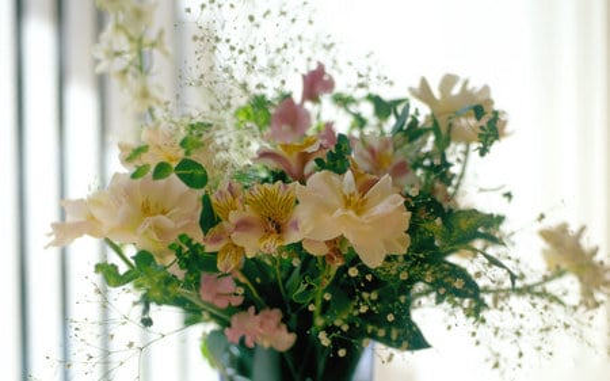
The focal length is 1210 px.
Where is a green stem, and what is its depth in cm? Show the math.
Position in the image: (526, 286)
Opposite edges: (481, 292), (567, 271)
Apparent span = √((567 − 481)² + (292 − 271)²) = 89 px
Real span ≈ 7.3 cm
Depth = focal length × real span / apparent span = 1210 × 7.3 / 89 = 99.2 cm
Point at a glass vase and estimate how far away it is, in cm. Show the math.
Position in the image: (298, 362)
Opposite edges: (222, 364), (372, 361)
Apparent span = √((372 − 222)² + (364 − 361)²) = 150 px
Real span ≈ 12.4 cm
Depth = focal length × real span / apparent span = 1210 × 12.4 / 150 = 100.0 cm
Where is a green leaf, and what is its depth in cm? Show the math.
Position in the image: (395, 327)
Opposite edges: (376, 312), (429, 347)
Apparent span = √((429 − 376)² + (347 − 312)²) = 64 px
Real span ≈ 5.1 cm
Depth = focal length × real span / apparent span = 1210 × 5.1 / 64 = 96.4 cm
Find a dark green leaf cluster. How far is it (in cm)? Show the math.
Position in the image: (179, 170)
Opposite edges: (134, 170), (206, 174)
Apparent span = √((206 − 134)² + (174 − 170)²) = 72 px
Real span ≈ 5.4 cm
Depth = focal length × real span / apparent span = 1210 × 5.4 / 72 = 90.8 cm
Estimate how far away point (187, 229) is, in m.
0.903
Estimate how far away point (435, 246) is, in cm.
96.2
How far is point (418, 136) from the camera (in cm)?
101.5
